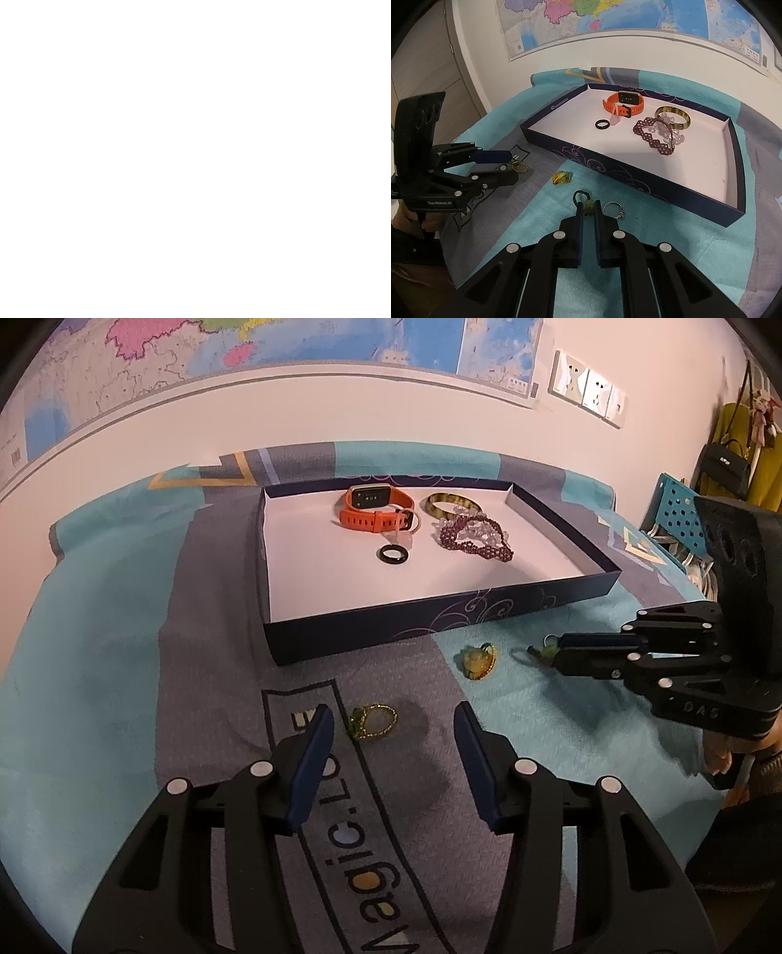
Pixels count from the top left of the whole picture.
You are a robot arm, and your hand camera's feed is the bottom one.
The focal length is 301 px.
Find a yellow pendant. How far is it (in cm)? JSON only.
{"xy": [480, 660], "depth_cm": 15.8}
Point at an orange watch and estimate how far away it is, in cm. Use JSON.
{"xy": [376, 511], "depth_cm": 23.2}
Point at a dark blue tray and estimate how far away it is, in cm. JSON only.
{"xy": [439, 622], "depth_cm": 17.0}
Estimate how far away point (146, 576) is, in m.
0.184
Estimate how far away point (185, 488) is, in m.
0.263
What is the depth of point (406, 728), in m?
0.137
